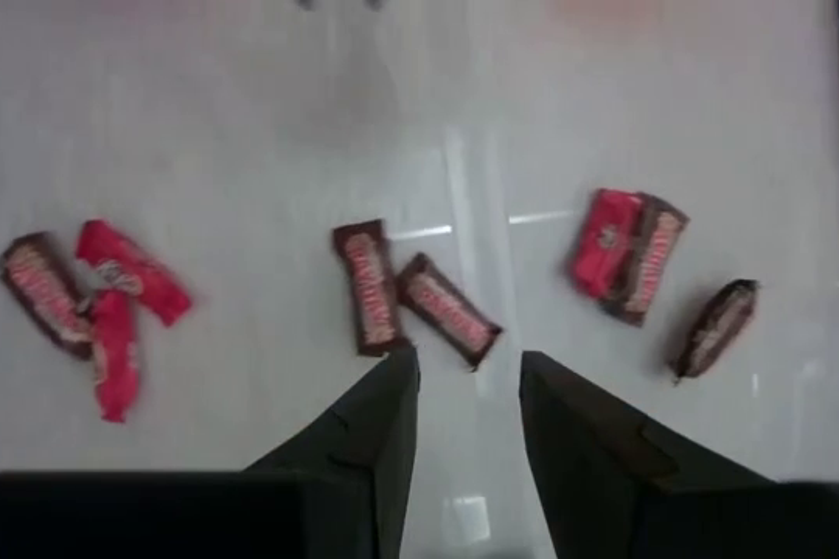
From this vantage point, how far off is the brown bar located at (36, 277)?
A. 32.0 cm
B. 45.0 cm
A. 32.0 cm
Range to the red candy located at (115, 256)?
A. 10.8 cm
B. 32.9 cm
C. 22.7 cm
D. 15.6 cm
B. 32.9 cm
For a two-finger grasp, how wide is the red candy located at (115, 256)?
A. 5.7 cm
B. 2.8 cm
B. 2.8 cm
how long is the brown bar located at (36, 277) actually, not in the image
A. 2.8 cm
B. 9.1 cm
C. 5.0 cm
B. 9.1 cm
